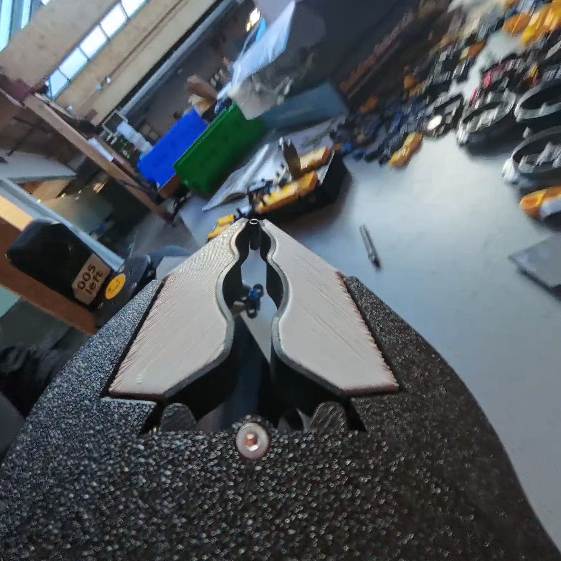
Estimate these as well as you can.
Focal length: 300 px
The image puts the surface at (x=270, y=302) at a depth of 25.6 cm.
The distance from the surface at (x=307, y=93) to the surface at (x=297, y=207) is 24.8 cm.
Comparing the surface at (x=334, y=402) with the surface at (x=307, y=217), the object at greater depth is the surface at (x=307, y=217).
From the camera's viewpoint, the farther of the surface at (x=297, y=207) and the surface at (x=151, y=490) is the surface at (x=297, y=207).
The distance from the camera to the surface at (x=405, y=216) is 21.3 cm.
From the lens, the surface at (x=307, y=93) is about 43.4 cm away.
